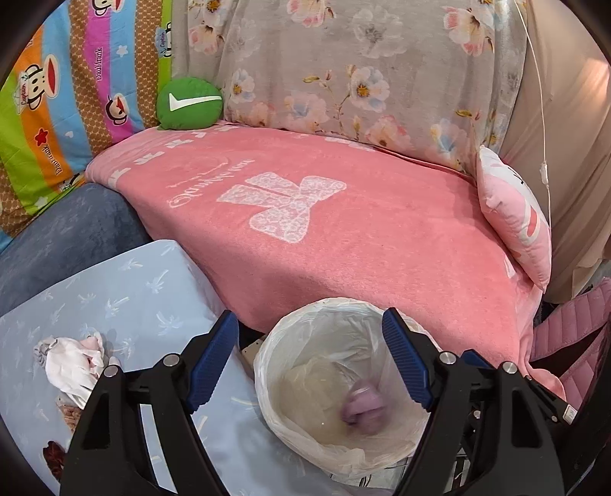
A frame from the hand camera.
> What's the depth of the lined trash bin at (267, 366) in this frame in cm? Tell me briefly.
Looks like 26.1 centimeters.
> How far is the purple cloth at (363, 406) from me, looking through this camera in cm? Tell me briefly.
Roughly 36.3 centimeters.
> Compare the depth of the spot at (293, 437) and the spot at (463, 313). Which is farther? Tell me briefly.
The spot at (463, 313), I'd say.
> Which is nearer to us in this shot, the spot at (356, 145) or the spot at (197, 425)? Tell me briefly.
The spot at (197, 425) is in front.
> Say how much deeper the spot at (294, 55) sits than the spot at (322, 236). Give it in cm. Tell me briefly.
Estimated 26.1 centimeters.
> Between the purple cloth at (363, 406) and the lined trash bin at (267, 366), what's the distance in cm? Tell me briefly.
I'd say 23.8 centimeters.
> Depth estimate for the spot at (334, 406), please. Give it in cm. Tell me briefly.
The spot at (334, 406) sits about 37.0 centimeters away.
